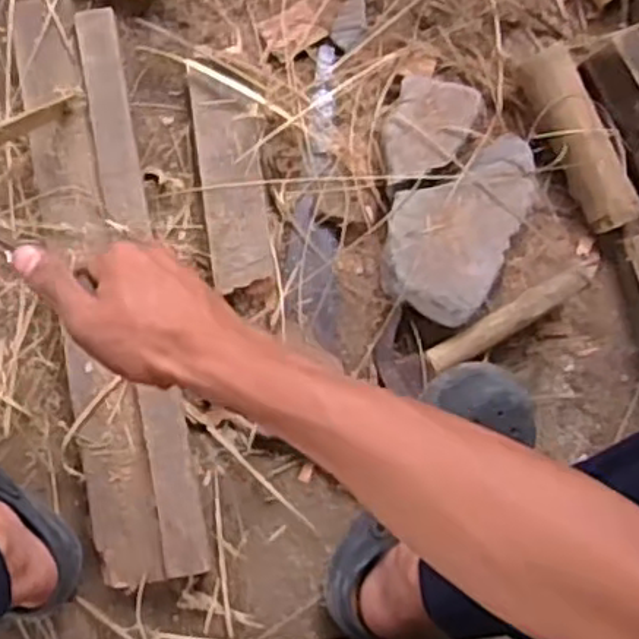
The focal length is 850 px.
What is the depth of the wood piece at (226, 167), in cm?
82.6
